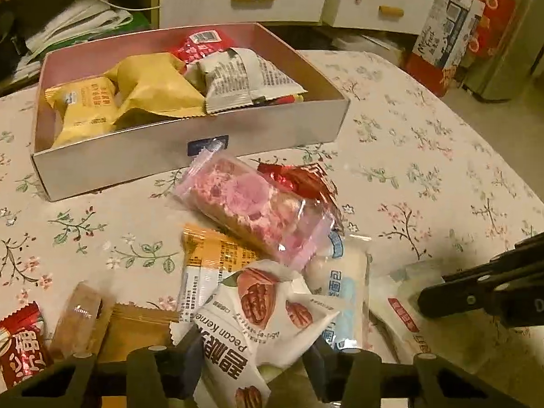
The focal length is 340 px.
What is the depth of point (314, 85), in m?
0.30
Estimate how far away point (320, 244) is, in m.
0.20
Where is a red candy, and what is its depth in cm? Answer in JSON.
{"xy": [14, 348], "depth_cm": 13.7}
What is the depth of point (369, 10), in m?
0.80
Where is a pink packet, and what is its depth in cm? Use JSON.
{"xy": [288, 225], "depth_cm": 19.7}
